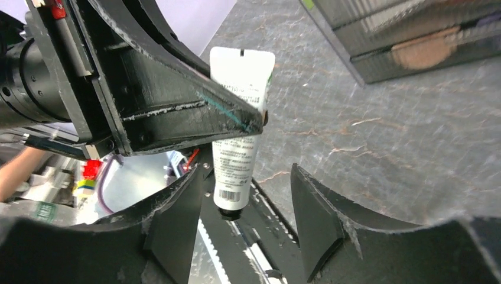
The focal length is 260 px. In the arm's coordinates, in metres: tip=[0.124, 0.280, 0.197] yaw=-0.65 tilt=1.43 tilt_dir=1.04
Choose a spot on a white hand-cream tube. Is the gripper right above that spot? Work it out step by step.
White hand-cream tube: pixel (240, 67)
Going straight down, the gripper lands at: (358, 221)
Offset right in the picture ~ 0.018 m (measured in the arm's xy plane; from this camera angle, the point appears left of the landing spot)
Offset up in the picture ~ 0.050 m
Picture right, in the arm's axes = (cos(yaw), sin(yaw)) = (cos(-0.65), sin(-0.65)) = (0.796, -0.605)
Picture up, in the arm's axes = (-sin(yaw), cos(yaw)) = (0.605, 0.796)
Move = offset right * picture right + offset up * picture up = 0.018 * (0.796, -0.605) + 0.050 * (0.605, 0.796) = (0.045, 0.029) m
New position = tip + move = (0.124, 0.280) + (0.045, 0.029) = (0.169, 0.309) m
Distance to move = sqrt(0.045**2 + 0.029**2) = 0.054 m
Lined up (within 0.02 m)? 0.054 >= 0.02, so no
